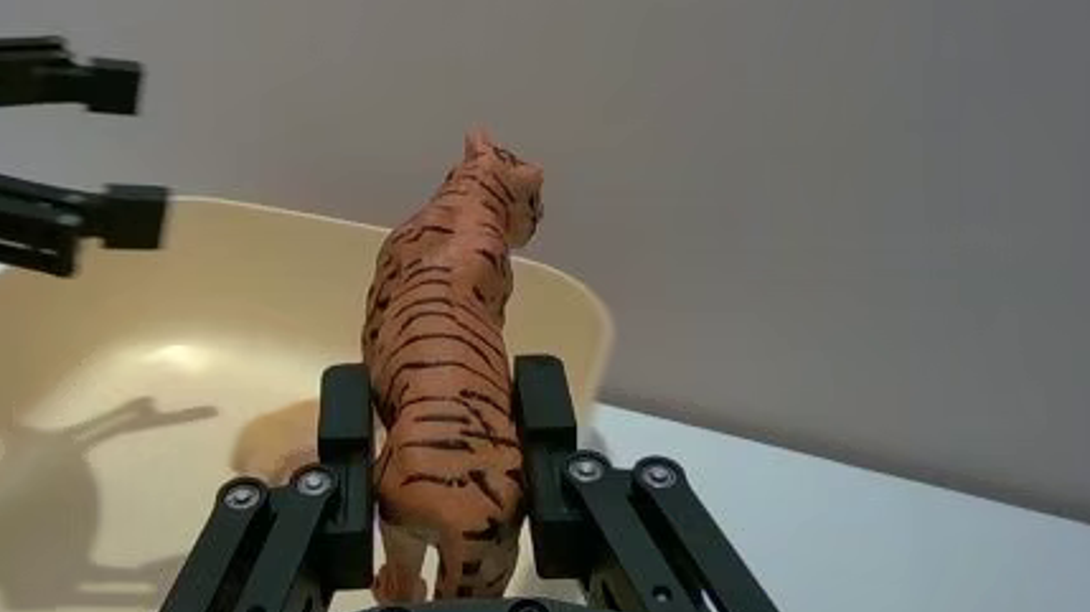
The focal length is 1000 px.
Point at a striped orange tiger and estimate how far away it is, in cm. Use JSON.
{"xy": [448, 311], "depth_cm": 16.9}
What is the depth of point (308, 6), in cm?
45.0
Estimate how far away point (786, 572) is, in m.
0.379
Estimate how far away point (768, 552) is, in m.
0.387
